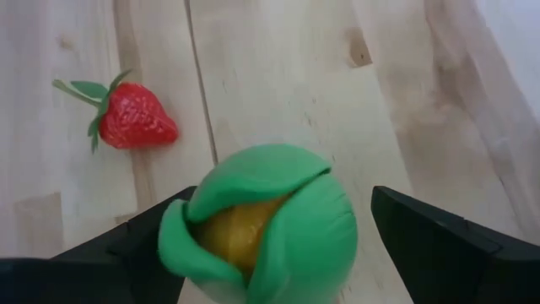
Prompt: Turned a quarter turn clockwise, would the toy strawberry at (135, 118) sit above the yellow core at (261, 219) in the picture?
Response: yes

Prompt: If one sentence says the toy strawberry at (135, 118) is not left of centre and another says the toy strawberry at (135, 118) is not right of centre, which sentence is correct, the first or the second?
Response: the second

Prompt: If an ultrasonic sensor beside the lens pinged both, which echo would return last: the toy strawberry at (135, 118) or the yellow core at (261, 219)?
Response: the toy strawberry

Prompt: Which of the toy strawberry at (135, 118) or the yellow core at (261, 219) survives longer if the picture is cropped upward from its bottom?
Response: the toy strawberry

